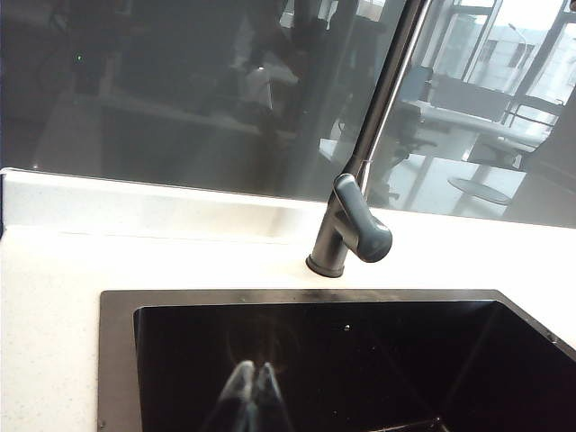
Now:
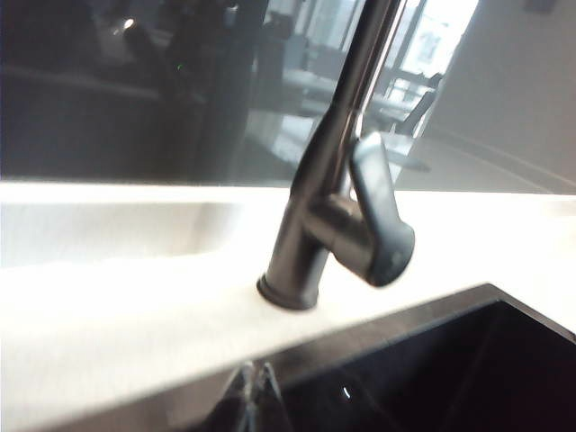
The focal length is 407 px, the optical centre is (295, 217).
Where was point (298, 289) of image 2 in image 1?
[329, 264]
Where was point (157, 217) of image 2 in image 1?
[252, 212]
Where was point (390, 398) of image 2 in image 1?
[385, 344]
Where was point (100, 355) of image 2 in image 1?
[216, 274]
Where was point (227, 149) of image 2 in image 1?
[296, 176]
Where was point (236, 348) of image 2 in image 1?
[283, 285]
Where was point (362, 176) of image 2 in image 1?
[343, 196]
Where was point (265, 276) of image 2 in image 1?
[310, 254]
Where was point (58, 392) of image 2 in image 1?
[197, 283]
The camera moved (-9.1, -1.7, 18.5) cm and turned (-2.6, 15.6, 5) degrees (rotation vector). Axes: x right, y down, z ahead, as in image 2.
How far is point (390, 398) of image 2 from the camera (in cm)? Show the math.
Match in image 1: (385, 344)
Lens distortion: small
With the camera's turn undone = (385, 344) rotated by (2.6, -15.6, -5) degrees = (282, 318)
Parallax in x = 282 − 390 = -108 px
Pixels from centre = 282 − 295 = -13 px
Depth = (focal length × move right − pixels from centre × move ahead) ÷ parallax = (407 × (-9.1) − (-13) × 18.5) ÷ (-108) = (-3703.7 − (-240.5)) ÷ (-108) = -3463.2 ÷ (-108) = 32.1 cm
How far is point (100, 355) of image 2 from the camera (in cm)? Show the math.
Match in image 1: (216, 274)
Lens distortion: small
With the camera's turn undone = (216, 274) rotated by (2.6, -15.6, -5) degrees = (98, 272)
Parallax in y = 272 − 355 = -83 px
Pixels from centre = 272 − 217 = 55 px
Depth = (focal length × move down − pixels from centre × move ahead) ÷ parallax = (407 × (-1.7) − 55 × 18.5) ÷ (-83) = (-691.9 − 1017.5) ÷ (-83) = -1709.4 ÷ (-83) = 20.6 cm
